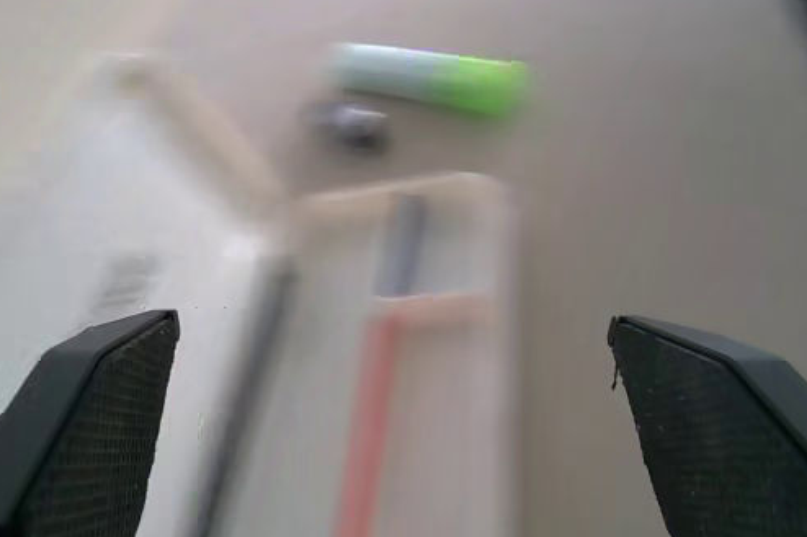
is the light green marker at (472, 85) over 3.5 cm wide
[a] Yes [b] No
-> b
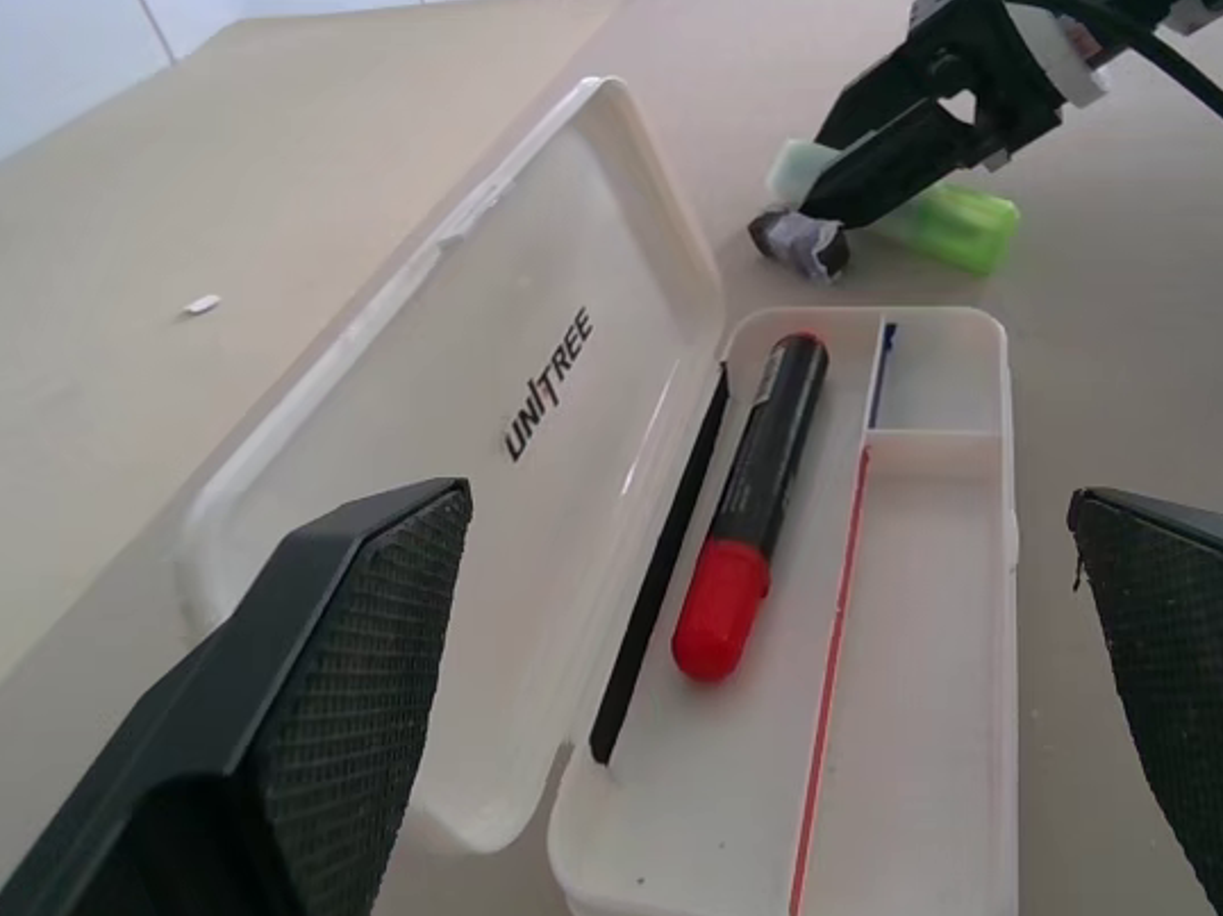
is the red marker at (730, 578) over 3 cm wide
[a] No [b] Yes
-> a
